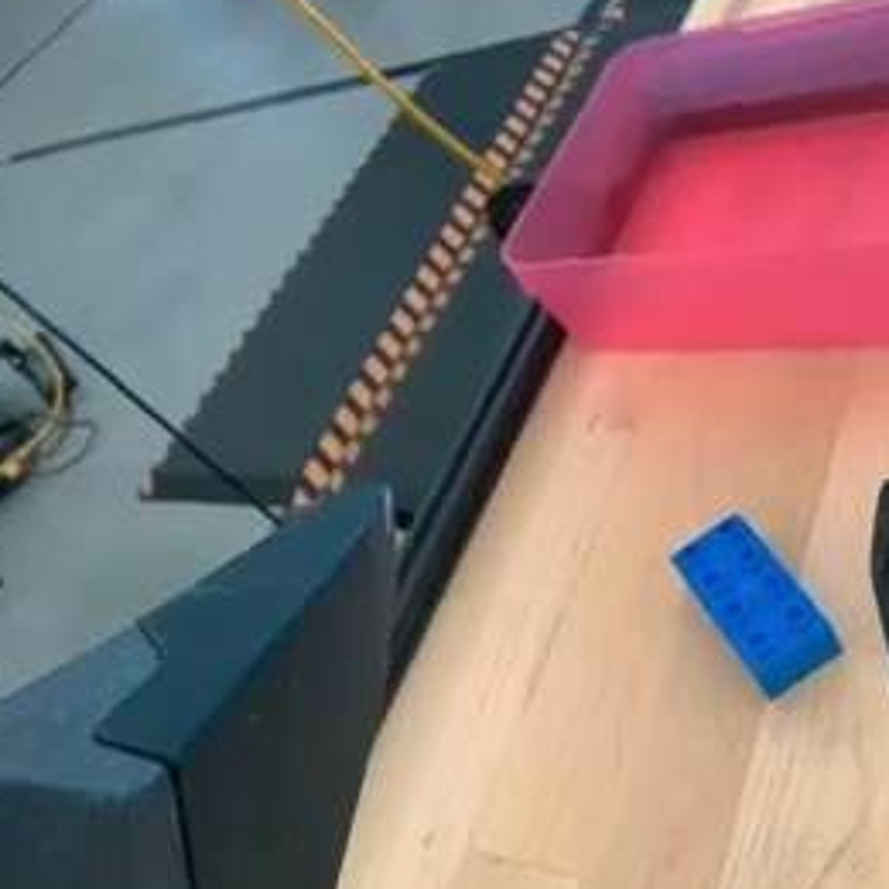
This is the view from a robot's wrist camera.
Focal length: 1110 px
<question>Which side edge of the frame is the blue block seen at x=753, y=600 closest to: right or left?</question>
<answer>right</answer>
<question>Counting pixel columns from the left edge, does the blue block seen at x=753, y=600 come after the middle column?</question>
<answer>yes</answer>
